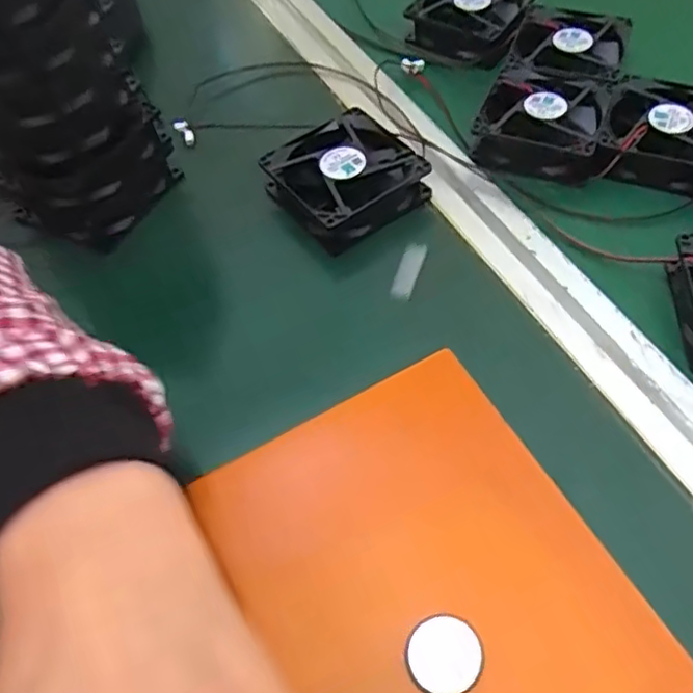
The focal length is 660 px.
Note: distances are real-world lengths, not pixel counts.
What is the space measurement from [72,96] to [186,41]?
0.33 metres

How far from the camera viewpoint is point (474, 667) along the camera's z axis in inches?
9.78

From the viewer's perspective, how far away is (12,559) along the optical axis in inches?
7.30

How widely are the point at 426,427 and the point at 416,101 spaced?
299 mm

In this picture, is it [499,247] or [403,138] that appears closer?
[499,247]

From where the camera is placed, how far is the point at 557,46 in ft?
1.53

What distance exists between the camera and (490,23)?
499 mm

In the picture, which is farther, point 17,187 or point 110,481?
point 17,187

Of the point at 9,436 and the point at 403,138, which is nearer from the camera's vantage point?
the point at 9,436

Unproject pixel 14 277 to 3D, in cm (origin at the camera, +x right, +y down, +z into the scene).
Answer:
(-13.6, -2.8, 28.5)

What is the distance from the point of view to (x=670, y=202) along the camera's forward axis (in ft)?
1.30

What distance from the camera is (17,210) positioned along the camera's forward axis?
1.432ft

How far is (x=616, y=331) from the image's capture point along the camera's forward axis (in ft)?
1.14

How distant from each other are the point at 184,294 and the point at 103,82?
0.14m

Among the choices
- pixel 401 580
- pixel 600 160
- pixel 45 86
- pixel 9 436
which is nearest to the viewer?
pixel 9 436

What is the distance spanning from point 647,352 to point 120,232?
1.064 ft

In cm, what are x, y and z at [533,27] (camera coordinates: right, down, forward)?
(14.1, -24.0, 48.7)

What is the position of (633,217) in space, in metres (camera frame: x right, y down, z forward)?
(0.181, -0.081, 0.402)

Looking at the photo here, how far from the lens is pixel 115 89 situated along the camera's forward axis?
16.05 inches

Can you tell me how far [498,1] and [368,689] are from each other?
488 millimetres

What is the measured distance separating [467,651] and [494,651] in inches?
0.42

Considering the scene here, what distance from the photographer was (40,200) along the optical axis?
0.41 meters

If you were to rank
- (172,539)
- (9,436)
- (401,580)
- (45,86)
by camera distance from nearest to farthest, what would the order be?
(172,539) → (9,436) → (401,580) → (45,86)
